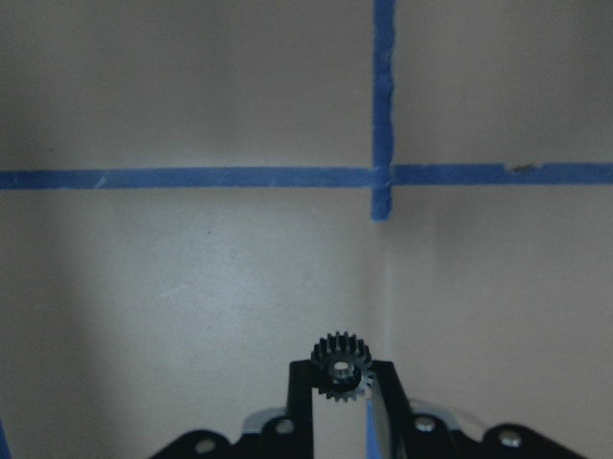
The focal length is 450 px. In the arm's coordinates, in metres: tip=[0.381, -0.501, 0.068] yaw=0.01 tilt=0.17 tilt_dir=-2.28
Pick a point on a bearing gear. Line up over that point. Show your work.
Bearing gear: pixel (341, 359)
Where the gripper would land: (341, 389)
Error right in the picture ~ 0.000 m
Error up in the picture ~ 0.016 m
Picture right, in the arm's axes = (cos(yaw), sin(yaw)) = (cos(0.01), sin(0.01)) = (1.000, 0.010)
Picture up, in the arm's axes = (-sin(yaw), cos(yaw)) = (-0.010, 1.000)
Move = error right * picture right + error up * picture up = 0.000 * (1.000, 0.010) + 0.016 * (-0.010, 1.000) = (0.000, 0.016) m
Target = tip + move = (0.381, -0.501) + (0.000, 0.016) = (0.381, -0.485) m
Length of the move = sqrt(0.000**2 + 0.016**2) = 0.016 m
Already lined up (within 0.02 m)? 0.016 < 0.02, so yes
